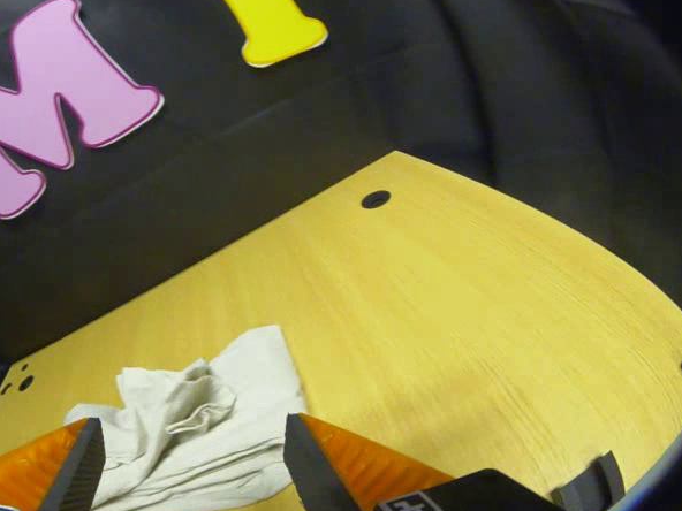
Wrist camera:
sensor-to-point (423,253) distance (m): 0.511
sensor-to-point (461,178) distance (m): 0.635
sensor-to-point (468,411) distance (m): 0.304
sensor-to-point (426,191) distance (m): 0.642
